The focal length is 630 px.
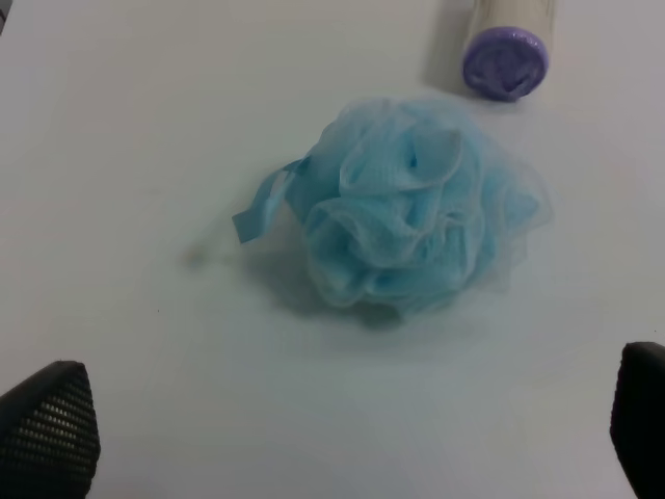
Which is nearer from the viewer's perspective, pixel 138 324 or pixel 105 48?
pixel 138 324

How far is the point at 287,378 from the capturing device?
0.370 metres

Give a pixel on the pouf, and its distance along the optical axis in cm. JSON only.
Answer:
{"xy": [411, 235], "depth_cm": 32.3}

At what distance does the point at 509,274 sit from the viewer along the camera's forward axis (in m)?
0.402

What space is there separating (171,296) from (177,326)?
22 mm

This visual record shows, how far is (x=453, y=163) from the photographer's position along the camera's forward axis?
1.069ft

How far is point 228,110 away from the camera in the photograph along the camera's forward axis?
0.486 m

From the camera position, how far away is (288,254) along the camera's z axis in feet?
1.365

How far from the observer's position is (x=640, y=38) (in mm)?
513

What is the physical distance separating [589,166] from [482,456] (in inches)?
8.69

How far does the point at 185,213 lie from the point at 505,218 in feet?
0.704

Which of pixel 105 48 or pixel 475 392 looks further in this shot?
pixel 105 48

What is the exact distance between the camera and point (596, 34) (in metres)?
0.517

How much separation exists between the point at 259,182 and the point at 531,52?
208 mm

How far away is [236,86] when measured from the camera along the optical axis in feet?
1.639

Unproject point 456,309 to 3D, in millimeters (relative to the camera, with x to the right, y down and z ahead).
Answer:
(74, 36, 390)

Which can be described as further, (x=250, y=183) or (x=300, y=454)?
(x=250, y=183)

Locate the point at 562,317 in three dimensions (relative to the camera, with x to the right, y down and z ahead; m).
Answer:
(0.137, 0.040, 0.385)
